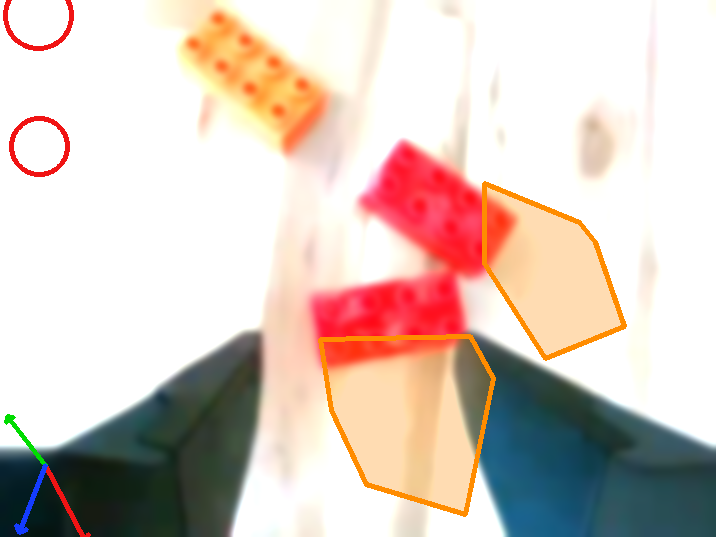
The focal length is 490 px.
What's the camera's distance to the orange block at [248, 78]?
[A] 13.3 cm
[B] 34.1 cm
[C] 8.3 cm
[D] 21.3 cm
[D] 21.3 cm
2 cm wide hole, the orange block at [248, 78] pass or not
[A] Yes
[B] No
[B] No
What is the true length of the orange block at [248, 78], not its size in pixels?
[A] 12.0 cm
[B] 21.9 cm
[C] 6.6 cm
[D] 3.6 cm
[C] 6.6 cm
